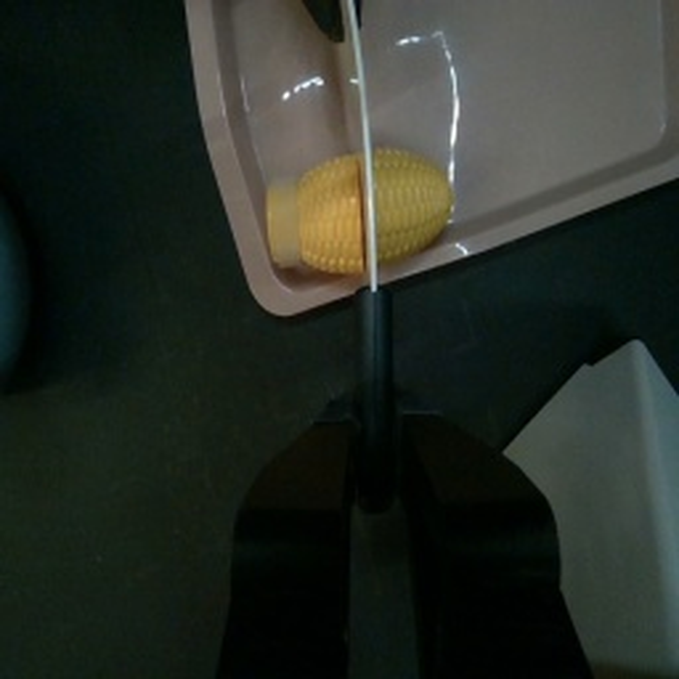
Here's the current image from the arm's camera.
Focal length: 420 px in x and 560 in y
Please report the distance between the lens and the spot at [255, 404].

It's about 18.4 cm away.

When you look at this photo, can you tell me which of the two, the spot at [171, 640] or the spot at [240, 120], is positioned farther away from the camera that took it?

The more distant is the spot at [171, 640].

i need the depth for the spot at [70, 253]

18.4 cm.

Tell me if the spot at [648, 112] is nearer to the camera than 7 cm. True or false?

false

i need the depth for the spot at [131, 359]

Roughly 18.7 cm.

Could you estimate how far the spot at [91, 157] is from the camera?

I'd say 17.9 cm.

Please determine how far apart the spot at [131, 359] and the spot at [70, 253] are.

It comes to 4.4 cm.

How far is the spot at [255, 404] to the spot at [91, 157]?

They're about 10.8 cm apart.

